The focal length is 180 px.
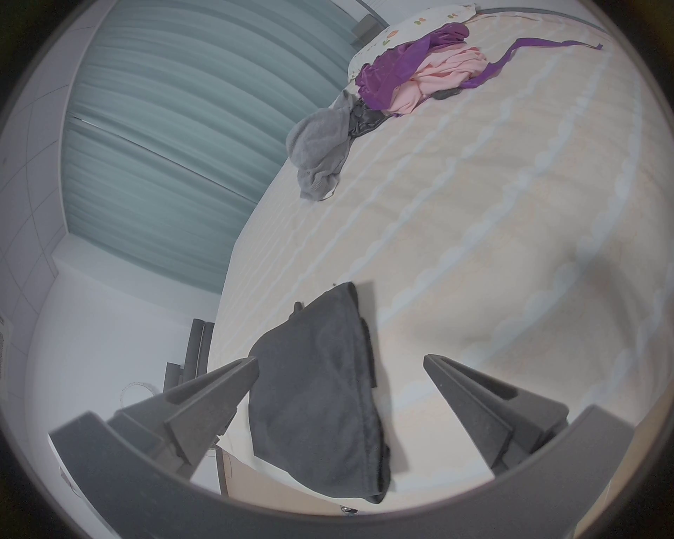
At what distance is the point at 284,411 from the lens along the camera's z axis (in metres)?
0.213

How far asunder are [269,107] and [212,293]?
2428mm

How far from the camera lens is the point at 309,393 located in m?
0.192

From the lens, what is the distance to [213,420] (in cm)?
5.1

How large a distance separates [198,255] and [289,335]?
7.323 feet

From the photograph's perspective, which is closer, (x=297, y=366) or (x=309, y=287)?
(x=297, y=366)

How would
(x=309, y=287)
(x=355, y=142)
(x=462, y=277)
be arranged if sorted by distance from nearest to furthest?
(x=462, y=277) < (x=309, y=287) < (x=355, y=142)

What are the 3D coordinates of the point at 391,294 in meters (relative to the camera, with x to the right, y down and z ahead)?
(0.056, 0.024, 0.179)

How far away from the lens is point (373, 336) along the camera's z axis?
7.01 inches

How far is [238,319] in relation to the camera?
0.569 m

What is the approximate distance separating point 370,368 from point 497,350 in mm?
111

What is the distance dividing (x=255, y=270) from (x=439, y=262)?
58.0 centimetres

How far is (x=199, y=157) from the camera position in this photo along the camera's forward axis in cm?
112.5

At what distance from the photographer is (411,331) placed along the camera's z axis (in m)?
0.149

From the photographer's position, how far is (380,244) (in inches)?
8.41

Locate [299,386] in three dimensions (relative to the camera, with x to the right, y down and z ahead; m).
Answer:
(-0.048, 0.150, 0.209)

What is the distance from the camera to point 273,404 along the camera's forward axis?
237mm

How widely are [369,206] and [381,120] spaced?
0.806ft

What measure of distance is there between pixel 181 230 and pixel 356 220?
2.137 metres

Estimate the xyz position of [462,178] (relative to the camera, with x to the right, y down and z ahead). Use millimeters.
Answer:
(129, -94, 152)

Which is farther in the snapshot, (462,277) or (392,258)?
(392,258)

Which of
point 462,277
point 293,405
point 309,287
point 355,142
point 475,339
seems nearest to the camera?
point 475,339

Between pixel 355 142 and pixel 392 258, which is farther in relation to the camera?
pixel 355 142
